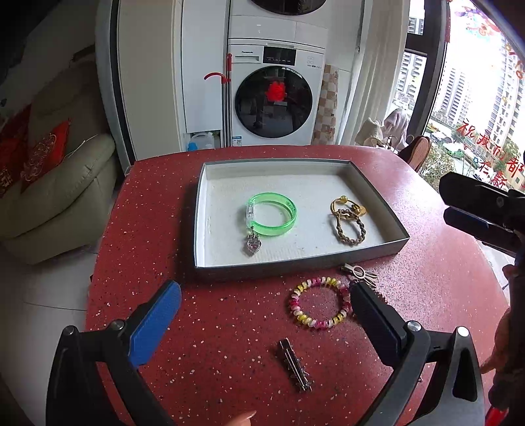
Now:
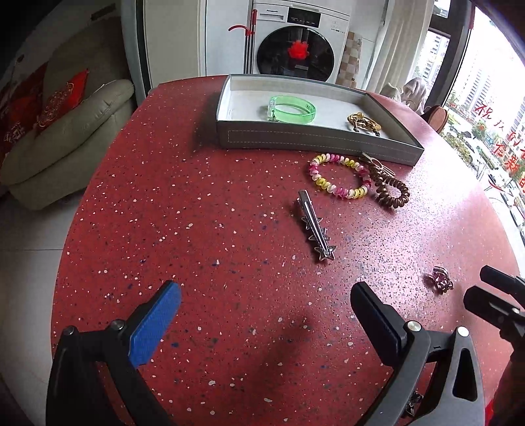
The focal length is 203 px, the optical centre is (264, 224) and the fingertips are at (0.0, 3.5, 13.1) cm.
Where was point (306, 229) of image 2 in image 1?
[288, 369]
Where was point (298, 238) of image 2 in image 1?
[281, 377]
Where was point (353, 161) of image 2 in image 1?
[334, 279]
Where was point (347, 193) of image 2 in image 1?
[326, 324]
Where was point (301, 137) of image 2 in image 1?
[281, 268]
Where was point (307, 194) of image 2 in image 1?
[288, 341]
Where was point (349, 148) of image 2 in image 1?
[331, 264]
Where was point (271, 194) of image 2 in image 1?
[256, 337]
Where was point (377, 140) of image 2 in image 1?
[360, 251]
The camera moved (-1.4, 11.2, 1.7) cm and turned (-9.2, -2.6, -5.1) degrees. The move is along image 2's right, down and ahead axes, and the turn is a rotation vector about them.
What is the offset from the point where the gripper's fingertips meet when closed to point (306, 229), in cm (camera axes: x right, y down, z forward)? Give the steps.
Match in image 1: (288, 369)
Lens distortion: too large to triangulate
Depth ≈ 16.4 cm
Right of the camera = (x - centre x) × depth / focal length = (306 - 264) × 16.4 / 203 = 3.4 cm
Down from the camera = (y - centre y) × depth / focal length = (229 - 224) × 16.4 / 203 = 0.4 cm
Offset = (right, down, depth) - fingertips = (3.4, 0.4, 16.4) - (0.0, 3.5, 13.1) = (3.4, -3.1, 3.3) cm
Between the fingers? no
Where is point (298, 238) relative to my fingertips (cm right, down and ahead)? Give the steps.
Match in image 1: (281, 377)
Lens distortion: too large to triangulate
Depth ≈ 15.9 cm
Right of the camera = (x - centre x) × depth / focal length = (298 - 264) × 15.9 / 203 = 2.7 cm
Down from the camera = (y - centre y) × depth / focal length = (238 - 224) × 15.9 / 203 = 1.1 cm
Offset = (right, down, depth) - fingertips = (2.7, 1.1, 15.9) - (0.0, 3.5, 13.1) = (2.7, -2.4, 2.8) cm
Between the fingers? no
